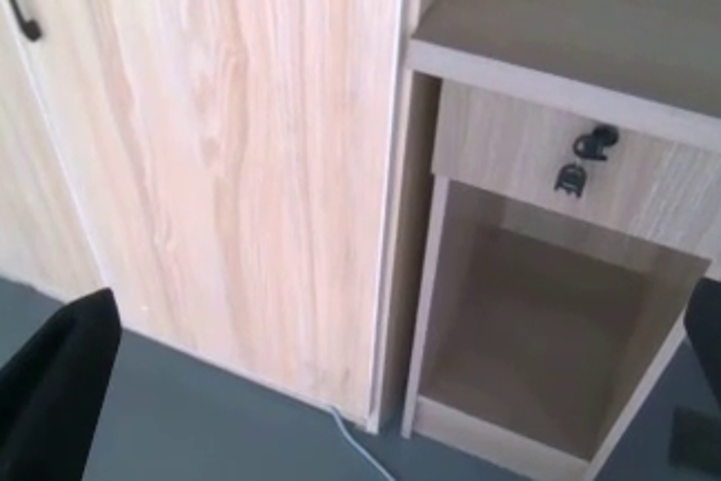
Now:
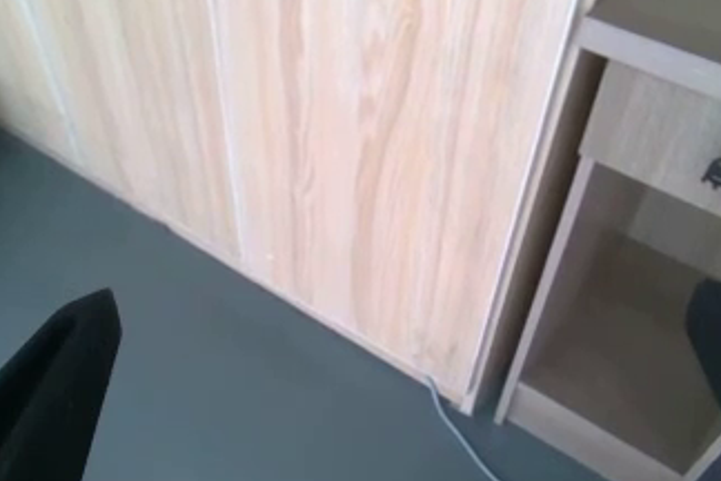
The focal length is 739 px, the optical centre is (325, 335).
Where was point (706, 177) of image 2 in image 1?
[558, 184]
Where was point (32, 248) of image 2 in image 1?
out of view
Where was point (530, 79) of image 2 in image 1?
[369, 106]
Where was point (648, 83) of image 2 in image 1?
[485, 98]
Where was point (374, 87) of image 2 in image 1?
[214, 130]
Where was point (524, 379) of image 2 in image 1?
[423, 392]
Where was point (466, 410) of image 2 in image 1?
[372, 430]
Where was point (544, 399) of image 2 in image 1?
[446, 409]
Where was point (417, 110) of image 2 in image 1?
[262, 148]
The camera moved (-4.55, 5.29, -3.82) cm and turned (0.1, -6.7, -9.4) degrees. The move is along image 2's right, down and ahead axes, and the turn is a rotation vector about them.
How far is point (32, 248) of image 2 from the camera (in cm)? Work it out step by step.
Same point in image 1: out of view, so can't triangulate
Depth ≈ 140.7 cm
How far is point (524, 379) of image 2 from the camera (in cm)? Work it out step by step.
Same point in image 1: (423, 392)
Lens distortion: small
With the camera's turn undone = (423, 392) rotated by (-0.1, 6.7, 9.4) degrees = (501, 417)
Disparity in y = 417 − 379 = 38 px
Pixels from centre = 417 − 335 = 82 px
Depth = (focal length × move down − pixels from centre × move ahead) / disparity = (739 × 5.29 − 82 × (-3.82)) / 38 = (3909.31 − (-313.24)) / 38 = 4222.55 / 38 = 111.1 cm
